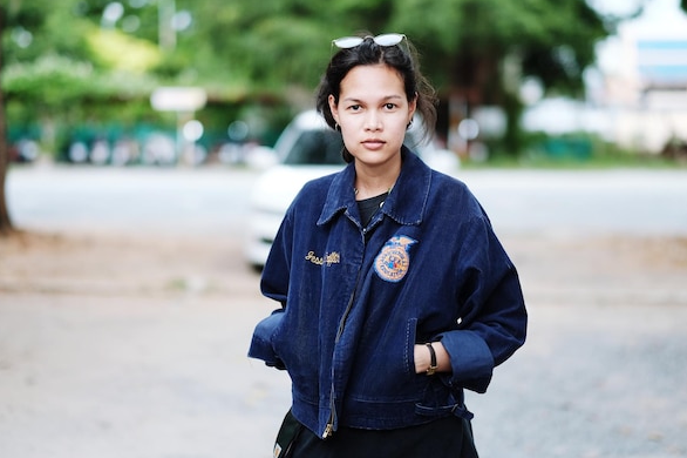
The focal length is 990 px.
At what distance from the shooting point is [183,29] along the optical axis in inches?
2188

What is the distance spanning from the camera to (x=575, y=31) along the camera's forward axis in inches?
1470

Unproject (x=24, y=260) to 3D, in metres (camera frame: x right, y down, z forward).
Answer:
(-3.67, 0.36, 11.37)

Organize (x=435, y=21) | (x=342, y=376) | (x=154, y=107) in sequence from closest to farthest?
(x=342, y=376)
(x=435, y=21)
(x=154, y=107)

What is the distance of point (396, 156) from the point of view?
7.88 ft

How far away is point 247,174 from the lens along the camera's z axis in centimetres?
3331

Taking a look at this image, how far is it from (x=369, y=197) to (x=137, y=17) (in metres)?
57.1

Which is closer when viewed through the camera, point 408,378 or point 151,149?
point 408,378

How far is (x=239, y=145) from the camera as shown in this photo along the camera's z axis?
41312mm

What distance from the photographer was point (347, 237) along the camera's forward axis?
90.6 inches

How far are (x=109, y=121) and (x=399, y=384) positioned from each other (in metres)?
39.6

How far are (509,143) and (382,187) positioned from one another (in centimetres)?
4032

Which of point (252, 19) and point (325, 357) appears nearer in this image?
point (325, 357)

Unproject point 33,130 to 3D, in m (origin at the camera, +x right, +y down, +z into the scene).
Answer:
(-12.46, -3.93, 39.75)

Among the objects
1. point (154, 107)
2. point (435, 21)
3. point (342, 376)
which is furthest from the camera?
point (154, 107)

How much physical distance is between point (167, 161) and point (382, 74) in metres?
37.3

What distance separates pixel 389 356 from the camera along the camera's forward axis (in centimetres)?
223

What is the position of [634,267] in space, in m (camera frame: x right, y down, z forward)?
(3.38, 0.44, 11.48)

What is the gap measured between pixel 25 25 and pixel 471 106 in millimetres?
19112

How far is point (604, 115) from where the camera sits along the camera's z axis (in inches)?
2026

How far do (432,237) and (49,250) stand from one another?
34.8 feet

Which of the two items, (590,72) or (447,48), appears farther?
(590,72)

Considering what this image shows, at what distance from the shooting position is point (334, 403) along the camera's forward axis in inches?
88.2
